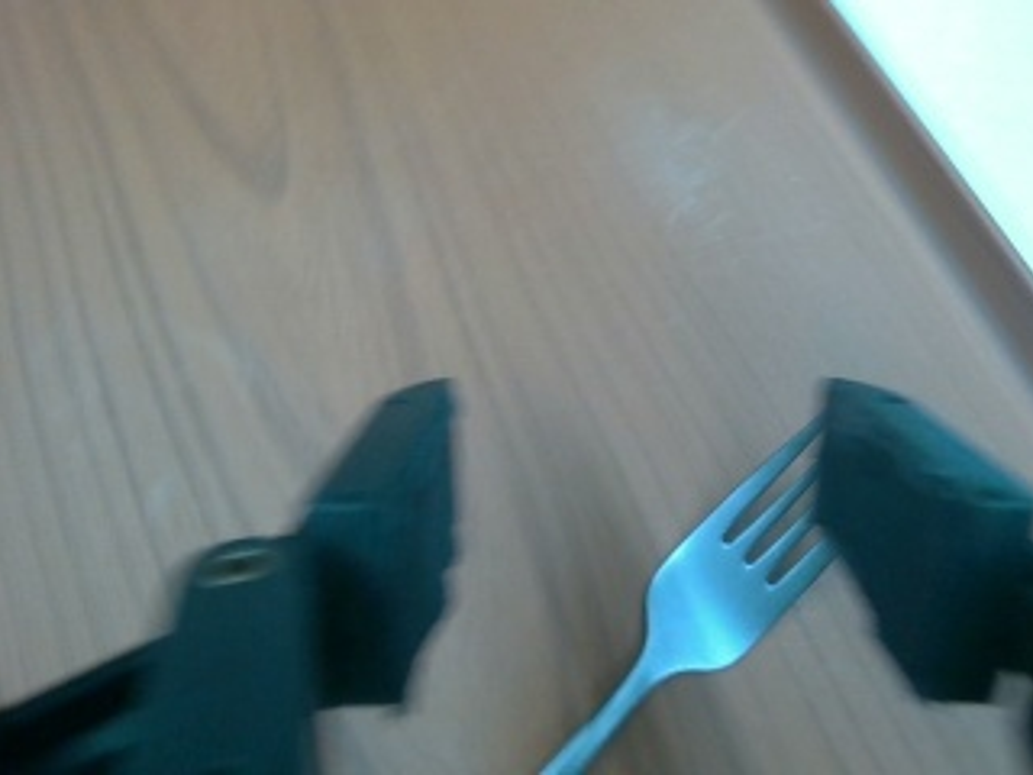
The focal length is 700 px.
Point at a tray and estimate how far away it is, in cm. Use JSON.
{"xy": [133, 243], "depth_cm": 17.1}
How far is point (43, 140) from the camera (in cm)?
18.1
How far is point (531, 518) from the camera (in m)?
0.151
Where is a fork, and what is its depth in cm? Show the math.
Pixel: (708, 595)
Endpoints: (654, 575), (742, 657)
Size in the image = √((742 − 654)² + (657 − 575)²) = 120 px
Physical size ≈ 2.4 cm
Distance from the camera = focal length × physical size / size in the image = 700 × 2.4 / 120 = 14.0 cm
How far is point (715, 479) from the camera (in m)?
0.154
